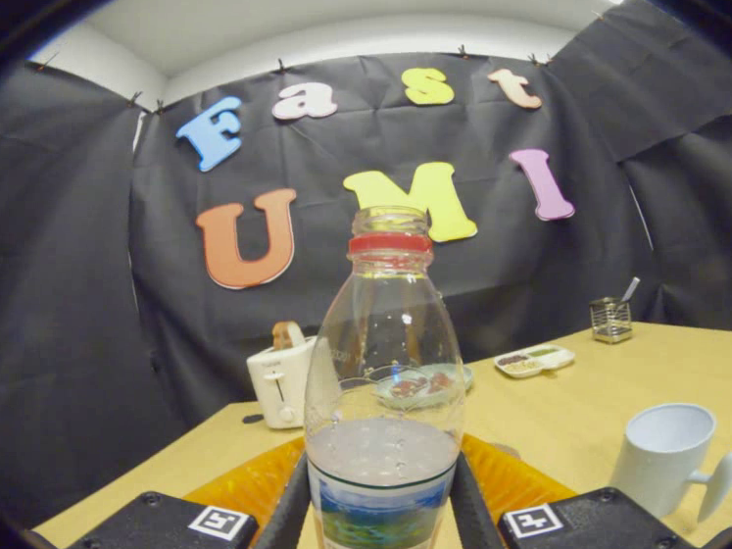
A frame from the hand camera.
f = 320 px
1. Under 30 centimetres from the camera, the white divided dish at (534, 361)?
No
2. Which is the more faraway one, the spot at pixel (122, 231) or the orange ribbed coaster at (242, 484)?
In this photo, of the spot at pixel (122, 231) and the orange ribbed coaster at (242, 484), the more distant one is the spot at pixel (122, 231).
3. depth of the white toaster at (279, 380)
The camera depth at the white toaster at (279, 380) is 50.7 centimetres.
4. Who's closer to the camera, the spot at pixel (291, 84) or the wooden table at (624, 380)?
In this photo, of the spot at pixel (291, 84) and the wooden table at (624, 380), the one closer to the camera is the wooden table at (624, 380).
5. What depth would a depth sensor at the camera report for the spot at pixel (122, 363)?
The range from the camera to the spot at pixel (122, 363) is 64.6 centimetres.
